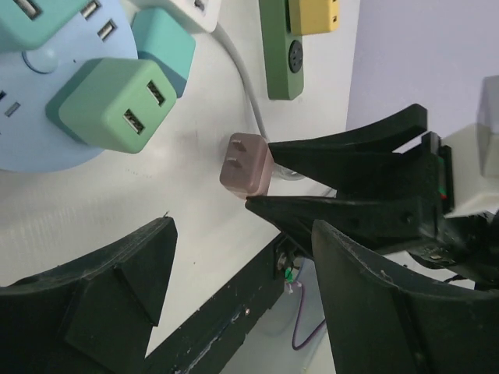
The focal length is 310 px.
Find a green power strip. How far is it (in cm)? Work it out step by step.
Pixel: (283, 50)
Edges: (263, 51), (301, 47)
Span in pixels = √((301 - 263)² + (51 - 47)²) = 38 px
Actual span ≈ 4.5 cm
Depth = focal length · actual span / span in pixels = 310 · 4.5 / 38 = 36.7 cm
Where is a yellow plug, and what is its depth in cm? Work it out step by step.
Pixel: (310, 15)
Edges: (290, 17), (338, 17)
Span in pixels = 338 - 290 = 48 px
Actual span ≈ 4.9 cm
Depth = focal length · actual span / span in pixels = 310 · 4.9 / 48 = 31.6 cm
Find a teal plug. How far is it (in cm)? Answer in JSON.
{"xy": [164, 43], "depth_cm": 19.5}
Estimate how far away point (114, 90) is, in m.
0.13
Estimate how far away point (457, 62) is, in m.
0.60
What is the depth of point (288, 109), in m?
0.43
